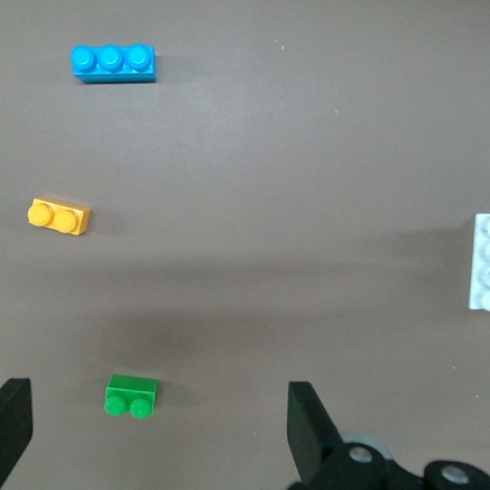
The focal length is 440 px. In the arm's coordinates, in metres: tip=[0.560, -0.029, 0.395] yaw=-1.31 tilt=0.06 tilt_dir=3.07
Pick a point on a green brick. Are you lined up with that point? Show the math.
Green brick: pixel (132, 395)
Going straight down, the gripper lands at: (187, 229)
Offset right in the picture ≈ -0.073 m
Offset up in the picture ≈ -0.204 m
Picture right, in the arm's axes = (cos(yaw), sin(yaw)) = (cos(-1.31), sin(-1.31)) = (0.258, -0.966)
Picture up, in the arm's axes = (-sin(yaw), cos(yaw)) = (0.966, 0.258)
Move = offset right · picture right + offset up · picture up = -0.073 · (0.258, -0.966) + (-0.204) · (0.966, 0.258) = (-0.216, 0.018) m
New position = tip + move = (0.560, -0.029) + (-0.216, 0.018) = (0.344, -0.011) m
Distance to move = √((-0.216)² + 0.018²) = 0.217 m
Lined up (within 0.02 m)? 0.217 ≥ 0.02, so no
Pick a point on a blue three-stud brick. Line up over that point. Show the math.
Blue three-stud brick: pixel (116, 63)
Going straight down, the gripper lands at: (187, 229)
Offset right in the picture ≈ -0.075 m
Offset up in the picture ≈ 0.198 m
Picture right, in the arm's axes = (cos(yaw), sin(yaw)) = (cos(-1.31), sin(-1.31)) = (0.258, -0.966)
Picture up, in the arm's axes = (-sin(yaw), cos(yaw)) = (0.966, 0.258)
Move = offset right · picture right + offset up · picture up = -0.075 · (0.258, -0.966) + 0.198 · (0.966, 0.258) = (0.172, 0.124) m
New position = tip + move = (0.560, -0.029) + (0.172, 0.124) = (0.732, 0.095) m
Distance to move = √(0.172² + 0.124²) = 0.212 m
Lined up before moving (within 0.02 m)? 0.212 ≥ 0.02, so no
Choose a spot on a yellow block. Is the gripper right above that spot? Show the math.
Yellow block: pixel (59, 216)
Going straight down, the gripper lands at: (187, 229)
Offset right in the picture ≈ -0.150 m
Offset up in the picture ≈ 0.024 m
Picture right, in the arm's axes = (cos(yaw), sin(yaw)) = (cos(-1.31), sin(-1.31)) = (0.258, -0.966)
Picture up, in the arm's axes = (-sin(yaw), cos(yaw)) = (0.966, 0.258)
Move = offset right · picture right + offset up · picture up = -0.150 · (0.258, -0.966) + 0.024 · (0.966, 0.258) = (-0.016, 0.151) m
New position = tip + move = (0.560, -0.029) + (-0.016, 0.151) = (0.544, 0.122) m
Distance to move = √((-0.016)² + 0.151²) = 0.152 m
Lined up (within 0.02 m)? 0.152 ≥ 0.02, so no
